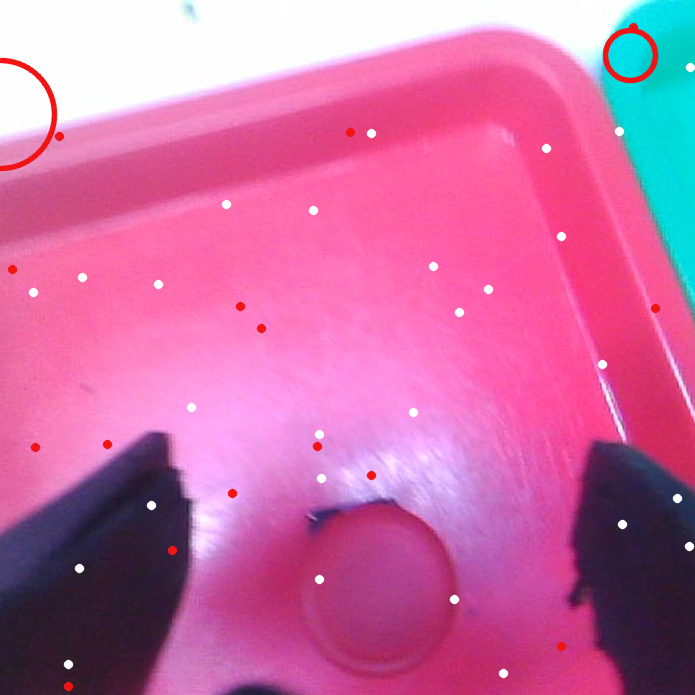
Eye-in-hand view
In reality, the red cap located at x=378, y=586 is 1.5 inches wide.
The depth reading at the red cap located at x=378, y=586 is 6.6 inches.
